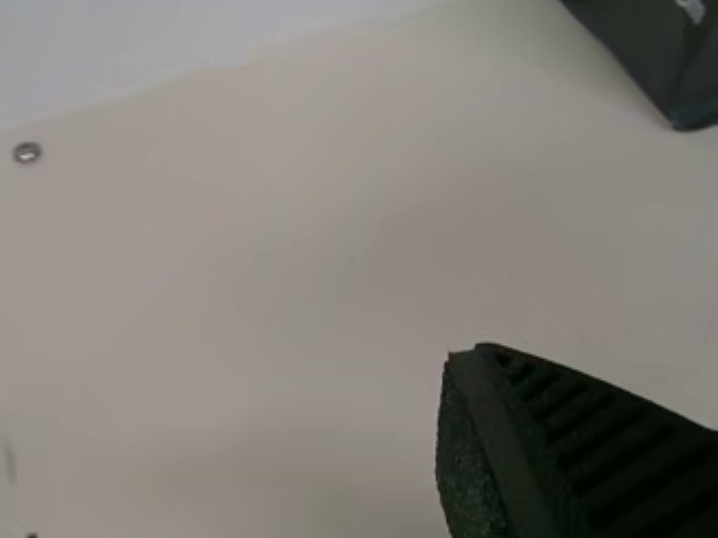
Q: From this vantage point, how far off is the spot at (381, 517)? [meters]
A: about 0.342 m
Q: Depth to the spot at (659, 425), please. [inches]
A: about 4.0 in
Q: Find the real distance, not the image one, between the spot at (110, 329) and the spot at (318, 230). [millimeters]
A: about 111 mm
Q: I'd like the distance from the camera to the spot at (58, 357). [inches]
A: about 14.6 in
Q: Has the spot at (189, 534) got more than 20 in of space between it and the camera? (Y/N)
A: N
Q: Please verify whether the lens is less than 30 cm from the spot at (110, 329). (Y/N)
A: N
